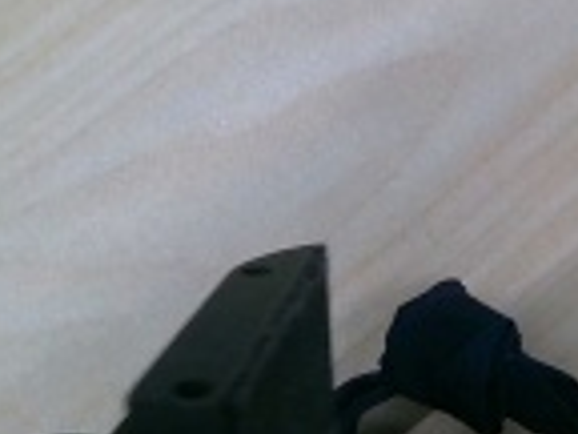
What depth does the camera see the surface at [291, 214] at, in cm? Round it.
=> 15 cm
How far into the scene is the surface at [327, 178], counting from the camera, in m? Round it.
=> 0.15 m
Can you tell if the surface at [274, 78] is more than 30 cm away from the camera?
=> no
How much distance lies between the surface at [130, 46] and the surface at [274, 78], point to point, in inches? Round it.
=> 1 in
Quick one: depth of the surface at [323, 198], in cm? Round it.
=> 15 cm
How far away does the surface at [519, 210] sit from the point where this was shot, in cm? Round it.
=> 14 cm
